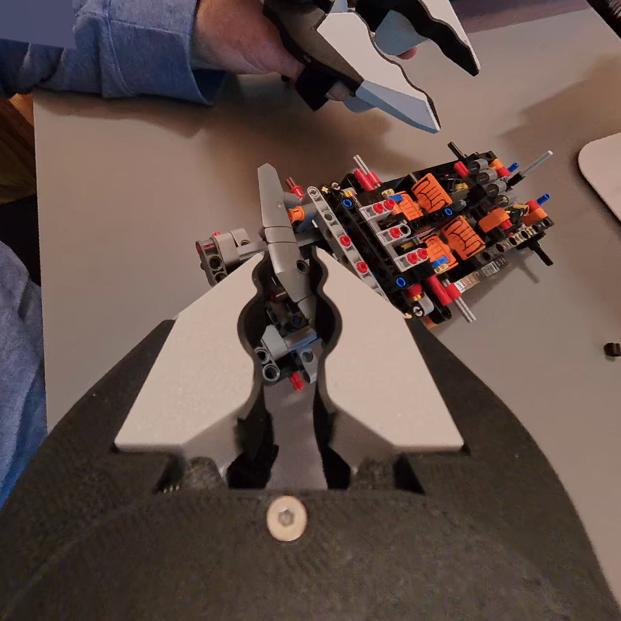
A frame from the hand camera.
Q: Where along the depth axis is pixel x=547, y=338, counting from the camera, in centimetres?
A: 25.2cm
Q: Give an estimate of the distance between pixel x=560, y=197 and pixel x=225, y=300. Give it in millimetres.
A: 314mm
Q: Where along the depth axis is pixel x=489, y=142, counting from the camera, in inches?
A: 11.8in
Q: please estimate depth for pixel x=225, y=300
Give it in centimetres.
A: 9.9cm
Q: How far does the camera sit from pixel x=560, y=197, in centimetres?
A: 28.9cm
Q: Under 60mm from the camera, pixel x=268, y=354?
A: no
